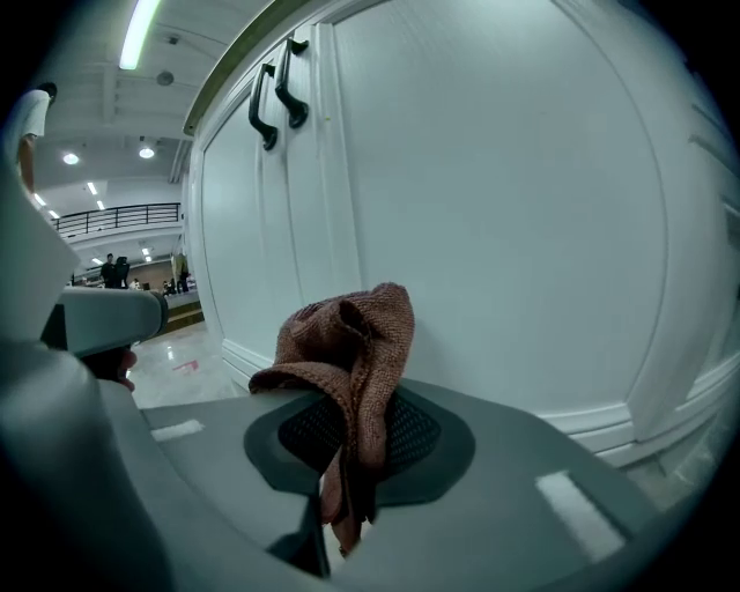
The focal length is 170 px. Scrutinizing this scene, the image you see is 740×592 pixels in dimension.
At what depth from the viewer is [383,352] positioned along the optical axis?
0.078 meters

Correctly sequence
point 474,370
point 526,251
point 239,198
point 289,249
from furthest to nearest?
1. point 239,198
2. point 289,249
3. point 474,370
4. point 526,251

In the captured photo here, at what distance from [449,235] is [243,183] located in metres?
0.199

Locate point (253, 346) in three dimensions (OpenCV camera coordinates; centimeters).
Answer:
(-14.2, 6.9, 18.8)

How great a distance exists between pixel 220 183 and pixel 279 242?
0.549ft

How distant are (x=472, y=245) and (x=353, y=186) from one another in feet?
0.227

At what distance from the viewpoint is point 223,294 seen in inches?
7.96

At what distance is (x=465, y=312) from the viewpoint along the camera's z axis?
3.06 inches

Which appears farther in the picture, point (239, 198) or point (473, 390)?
point (239, 198)

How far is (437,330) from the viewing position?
86mm

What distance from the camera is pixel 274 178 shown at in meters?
0.114

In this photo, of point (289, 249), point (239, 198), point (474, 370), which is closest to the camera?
point (474, 370)

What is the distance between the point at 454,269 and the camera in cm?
7.6

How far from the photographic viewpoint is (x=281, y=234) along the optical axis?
0.122 meters

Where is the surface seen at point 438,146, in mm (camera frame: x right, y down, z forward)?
(33, -69, 66)

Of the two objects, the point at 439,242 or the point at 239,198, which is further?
the point at 239,198

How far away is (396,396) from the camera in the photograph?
77mm

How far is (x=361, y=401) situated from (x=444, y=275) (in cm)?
7.3

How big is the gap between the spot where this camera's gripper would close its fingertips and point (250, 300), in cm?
14.2

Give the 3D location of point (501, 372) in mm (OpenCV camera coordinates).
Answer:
(70, 43, 74)

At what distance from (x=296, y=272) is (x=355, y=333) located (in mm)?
71

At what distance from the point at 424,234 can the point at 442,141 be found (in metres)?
0.047

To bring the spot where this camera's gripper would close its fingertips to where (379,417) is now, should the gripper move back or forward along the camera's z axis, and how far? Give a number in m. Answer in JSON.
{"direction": "back", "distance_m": 0.029}

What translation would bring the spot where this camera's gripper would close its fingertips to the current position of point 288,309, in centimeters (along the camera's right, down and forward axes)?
(-5.9, -3.8, 2.9)

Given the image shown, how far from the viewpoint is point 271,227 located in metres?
0.127

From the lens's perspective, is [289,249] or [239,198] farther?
[239,198]

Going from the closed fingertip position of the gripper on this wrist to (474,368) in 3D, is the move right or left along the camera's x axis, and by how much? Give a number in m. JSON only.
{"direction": "right", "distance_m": 0.064}
